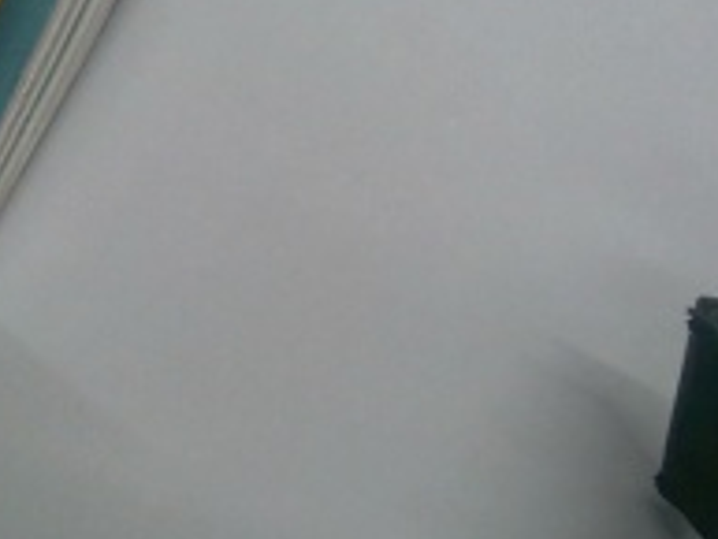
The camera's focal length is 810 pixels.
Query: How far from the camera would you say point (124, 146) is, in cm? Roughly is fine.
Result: About 11 cm.
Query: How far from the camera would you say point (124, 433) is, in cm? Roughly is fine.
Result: About 9 cm.
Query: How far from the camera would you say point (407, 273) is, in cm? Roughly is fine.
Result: About 11 cm.
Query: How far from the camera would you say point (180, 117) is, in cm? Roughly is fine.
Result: About 11 cm.
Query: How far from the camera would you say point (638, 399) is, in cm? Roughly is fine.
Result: About 11 cm.
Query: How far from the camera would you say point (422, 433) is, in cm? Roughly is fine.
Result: About 10 cm.
